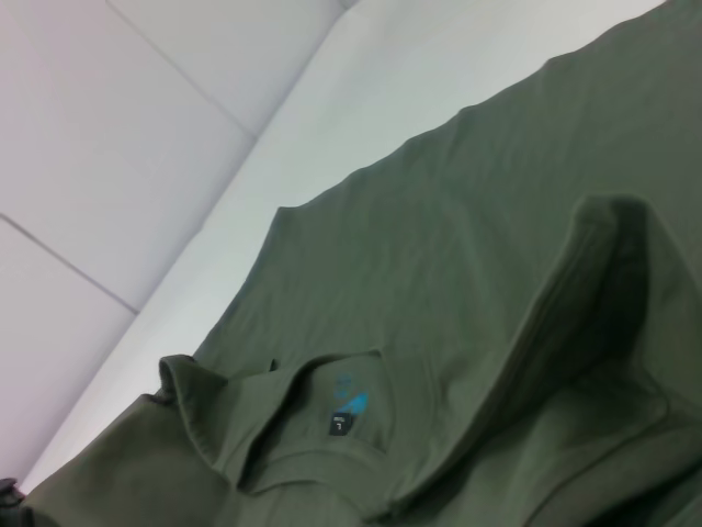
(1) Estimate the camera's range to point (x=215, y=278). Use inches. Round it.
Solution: 32 in
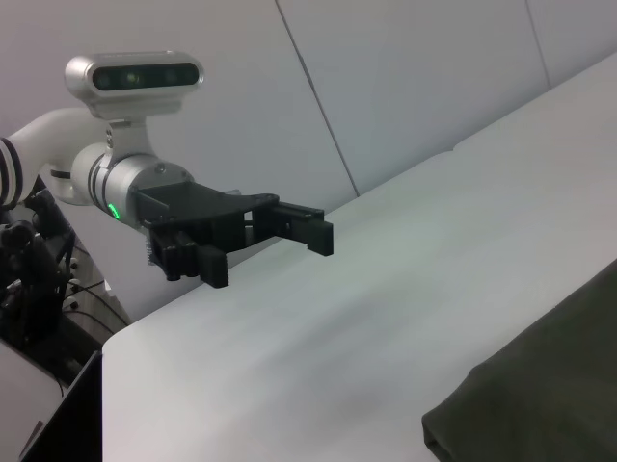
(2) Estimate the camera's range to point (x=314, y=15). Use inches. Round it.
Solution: 33 in
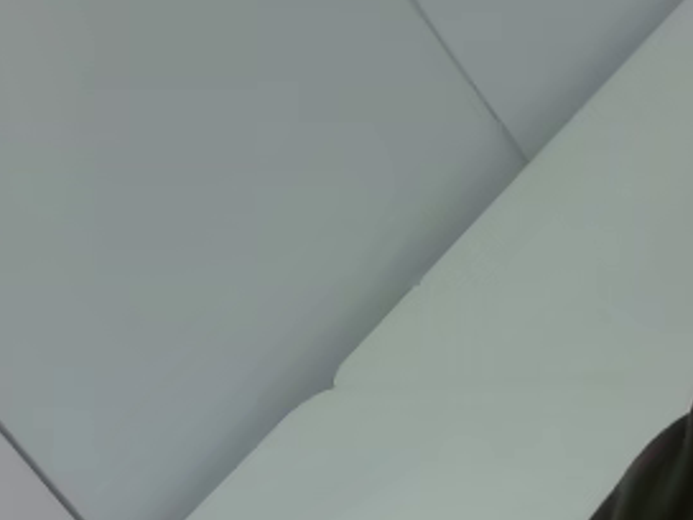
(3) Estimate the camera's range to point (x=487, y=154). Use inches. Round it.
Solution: 41 in
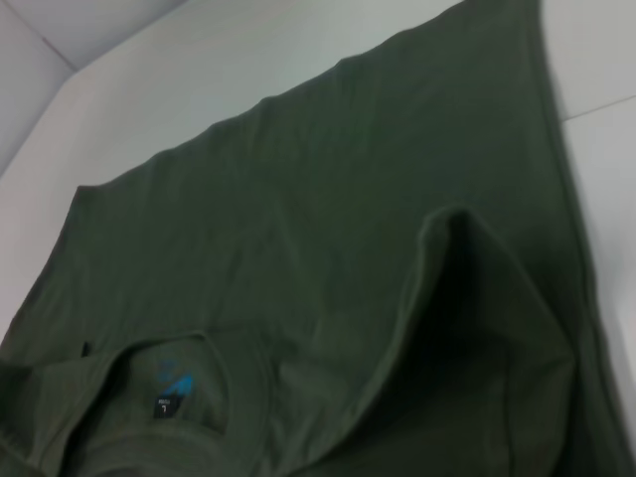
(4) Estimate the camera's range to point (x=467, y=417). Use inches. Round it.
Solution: 10 in
